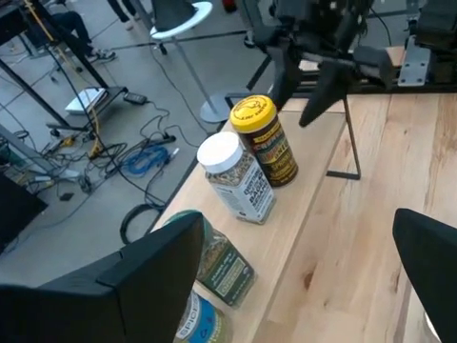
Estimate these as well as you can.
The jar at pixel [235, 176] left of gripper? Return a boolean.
True
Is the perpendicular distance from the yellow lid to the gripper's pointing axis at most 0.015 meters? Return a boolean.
False
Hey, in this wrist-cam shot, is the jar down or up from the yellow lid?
Down
